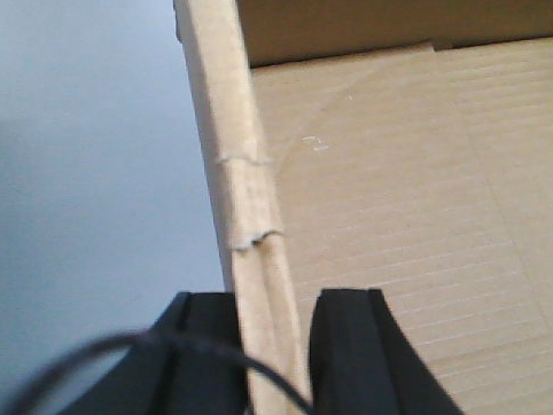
1. Please verify whether the lens is less than 700 millimetres from the point at column 515, row 355.
yes
2. Now determine: the point at column 457, row 296 or the point at column 196, row 14, which is farther from the camera?
the point at column 457, row 296
3. What is the depth value of the point at column 478, row 24? A rough figure will do. Spell it out.
three hundred forty-one millimetres
4. Need depth of the point at column 395, row 96 from the camera. A rough figure will do. Spell it out.
three hundred forty-three millimetres
5. what is distance of the point at column 234, row 51 to the camera
A rough figure will do. Spell it out.
one hundred five millimetres
6. What distance is there between the point at column 395, row 96 and the point at column 234, row 51? A rough figure will do. Spell it out.
two hundred fifty-three millimetres
